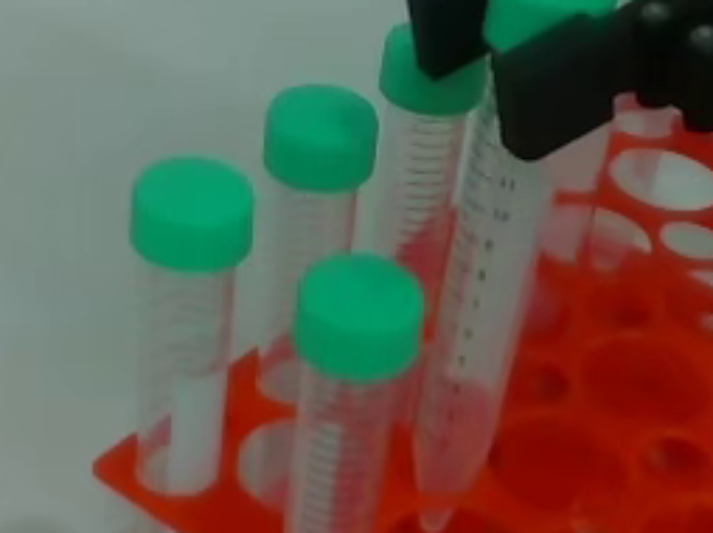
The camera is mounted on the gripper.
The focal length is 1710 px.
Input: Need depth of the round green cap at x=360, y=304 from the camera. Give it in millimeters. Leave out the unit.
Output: 264
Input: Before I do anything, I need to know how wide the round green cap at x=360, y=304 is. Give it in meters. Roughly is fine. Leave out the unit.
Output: 0.02
